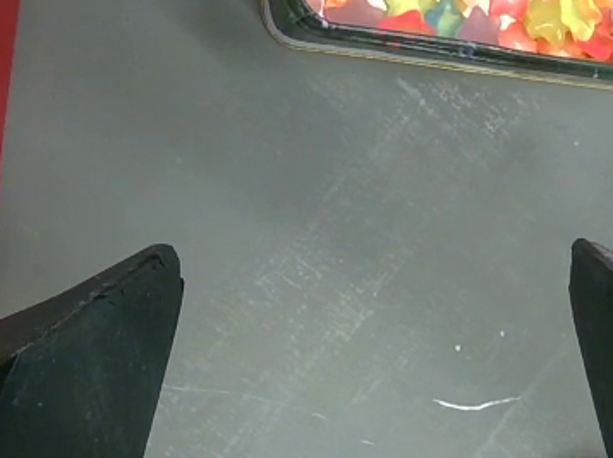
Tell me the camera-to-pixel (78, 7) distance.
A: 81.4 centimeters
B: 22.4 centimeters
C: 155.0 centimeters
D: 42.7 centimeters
B
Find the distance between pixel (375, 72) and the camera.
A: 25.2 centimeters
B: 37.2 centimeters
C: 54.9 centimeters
A
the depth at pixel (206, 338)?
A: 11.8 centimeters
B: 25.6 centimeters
B
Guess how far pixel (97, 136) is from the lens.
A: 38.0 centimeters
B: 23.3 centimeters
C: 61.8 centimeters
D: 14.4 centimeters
B
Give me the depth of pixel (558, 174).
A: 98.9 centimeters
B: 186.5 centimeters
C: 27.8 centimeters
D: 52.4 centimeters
C
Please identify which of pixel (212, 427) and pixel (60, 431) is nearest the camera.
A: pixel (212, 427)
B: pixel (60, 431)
B
